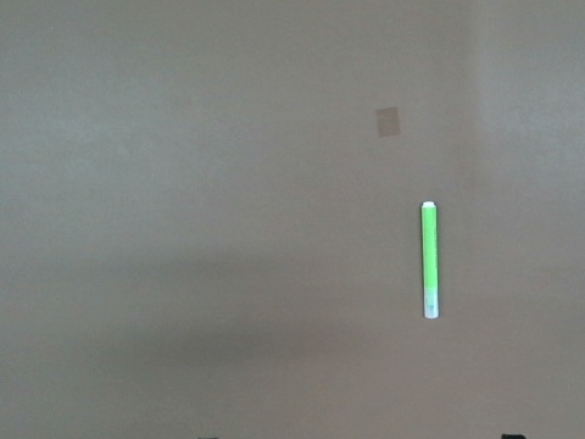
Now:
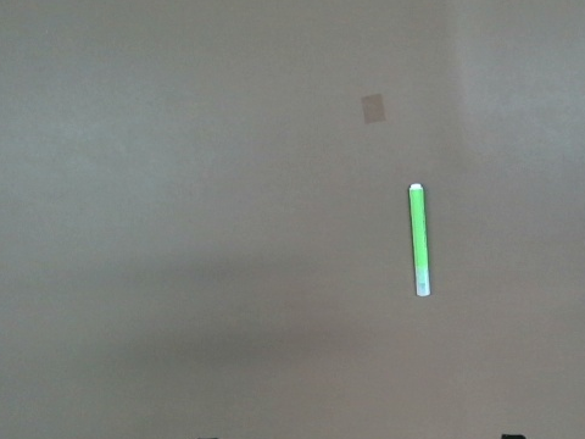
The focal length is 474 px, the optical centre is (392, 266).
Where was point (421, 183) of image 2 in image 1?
[433, 201]
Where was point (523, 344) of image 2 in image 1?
[532, 371]
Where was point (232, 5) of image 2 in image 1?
[246, 9]
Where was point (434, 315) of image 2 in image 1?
[441, 337]
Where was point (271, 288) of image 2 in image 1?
[273, 303]
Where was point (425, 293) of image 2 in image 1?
[434, 315]
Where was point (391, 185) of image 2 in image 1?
[403, 202]
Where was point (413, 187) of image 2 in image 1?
[426, 204]
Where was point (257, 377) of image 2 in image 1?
[255, 394]
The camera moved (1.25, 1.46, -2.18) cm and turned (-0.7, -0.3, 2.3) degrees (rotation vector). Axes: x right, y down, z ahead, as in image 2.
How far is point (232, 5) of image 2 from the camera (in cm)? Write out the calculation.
In image 1: (246, 9)
Lens distortion: small
Without the rotation = (246, 9) rotated by (0.7, 0.3, -2.3) degrees = (237, 8)
Disparity in x = 237 - 232 = 5 px, too small to triangulate
Depth: about 51.6 cm
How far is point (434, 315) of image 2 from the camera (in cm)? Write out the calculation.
In image 1: (441, 337)
Lens distortion: small
Without the rotation = (441, 337) rotated by (0.7, 0.3, -2.3) degrees = (446, 329)
Disparity in y = 329 - 315 = 14 px
Pixels from centre = 329 - 266 = 63 px
Depth = (focal length * move down - pixels from centre * move ahead) / disparity = (474 * 1.46 - 63 * (-2.18)) / 14 = (692.04 - (-137.34)) / 14 = 829.38 / 14 = 59.2 cm
